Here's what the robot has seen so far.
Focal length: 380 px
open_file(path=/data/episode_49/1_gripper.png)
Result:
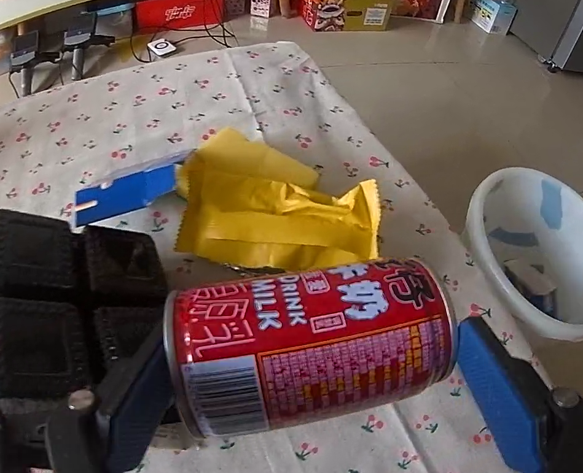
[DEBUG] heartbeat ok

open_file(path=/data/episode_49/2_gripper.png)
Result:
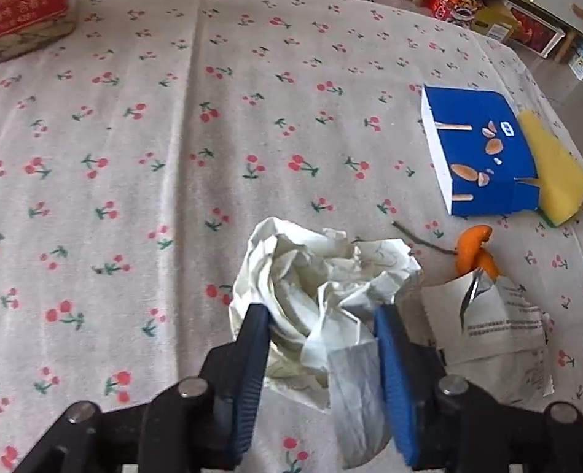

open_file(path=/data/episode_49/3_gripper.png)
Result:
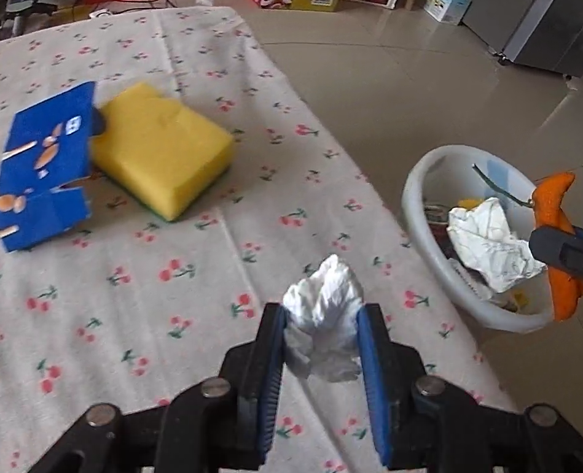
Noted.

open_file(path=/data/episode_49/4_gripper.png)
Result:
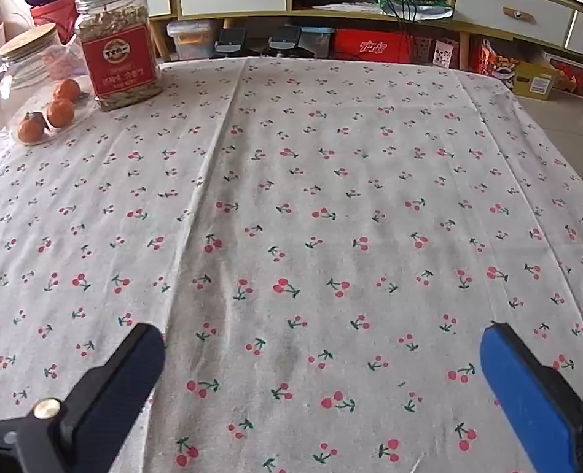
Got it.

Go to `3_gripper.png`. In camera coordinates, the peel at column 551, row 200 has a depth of 16 centimetres.
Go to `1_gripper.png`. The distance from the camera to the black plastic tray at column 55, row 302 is 15 centimetres.
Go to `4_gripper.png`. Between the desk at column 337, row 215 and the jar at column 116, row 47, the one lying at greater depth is the jar.
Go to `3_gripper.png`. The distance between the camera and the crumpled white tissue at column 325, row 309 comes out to 11 centimetres.
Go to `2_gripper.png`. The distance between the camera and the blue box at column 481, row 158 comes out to 22 centimetres.
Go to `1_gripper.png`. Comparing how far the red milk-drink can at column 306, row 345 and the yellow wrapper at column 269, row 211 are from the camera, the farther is the yellow wrapper.
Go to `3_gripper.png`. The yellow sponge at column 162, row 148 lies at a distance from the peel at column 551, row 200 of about 21 centimetres.
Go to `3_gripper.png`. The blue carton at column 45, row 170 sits 18 centimetres from the camera.
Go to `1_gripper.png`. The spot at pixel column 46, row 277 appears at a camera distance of 15 centimetres.
